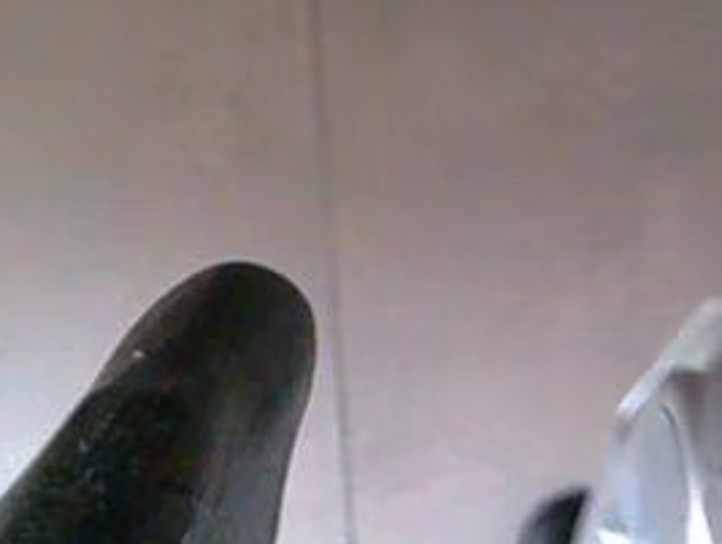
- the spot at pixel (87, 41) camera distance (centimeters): 62.5
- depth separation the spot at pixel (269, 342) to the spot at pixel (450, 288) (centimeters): 49.5
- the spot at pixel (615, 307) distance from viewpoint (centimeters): 56.8
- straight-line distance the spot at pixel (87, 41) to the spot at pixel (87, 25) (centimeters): 0.9
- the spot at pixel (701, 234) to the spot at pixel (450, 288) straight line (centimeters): 13.7
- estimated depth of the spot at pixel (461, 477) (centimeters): 58.0
